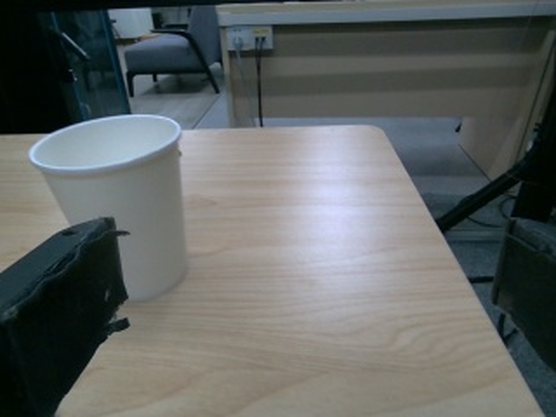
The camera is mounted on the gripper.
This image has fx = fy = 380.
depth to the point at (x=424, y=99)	1.484 metres
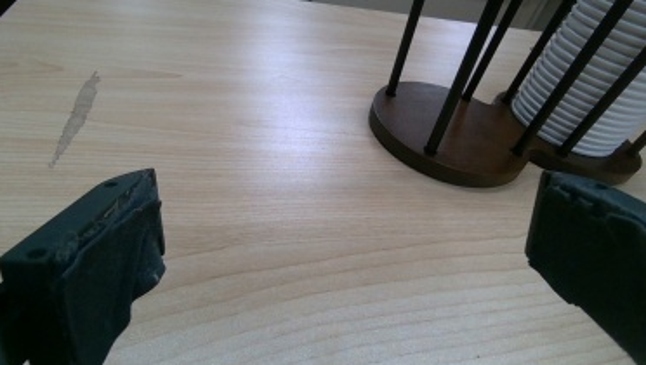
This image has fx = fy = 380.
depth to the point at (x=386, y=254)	0.177 metres
